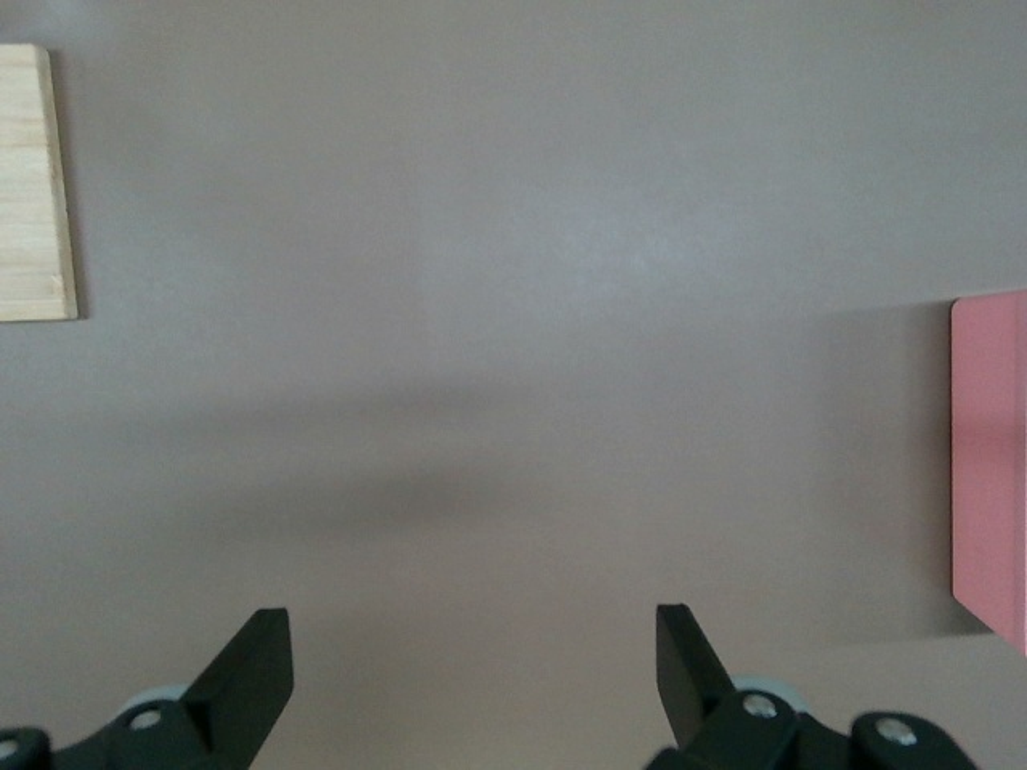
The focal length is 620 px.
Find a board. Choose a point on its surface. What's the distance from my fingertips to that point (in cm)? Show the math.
Where the fingertips would meet: pixel (476, 613), depth ~ 16.4 cm
Board: pixel (32, 186), depth ~ 55.0 cm
Ahead = object depth - fingertip depth = 55.0 - 16.4 = 38.6 cm
Right of the fingertips ~ -42.2 cm
Down from the fingertips ~ -23.9 cm
Distance = sqrt(ahead**2 + right**2 + down**2) = sqrt(38.6**2 + (-42.2)**2 + (-23.9)**2) = 62.0 cm
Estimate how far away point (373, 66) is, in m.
0.553
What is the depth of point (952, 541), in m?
0.606
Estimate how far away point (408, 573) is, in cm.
61.0
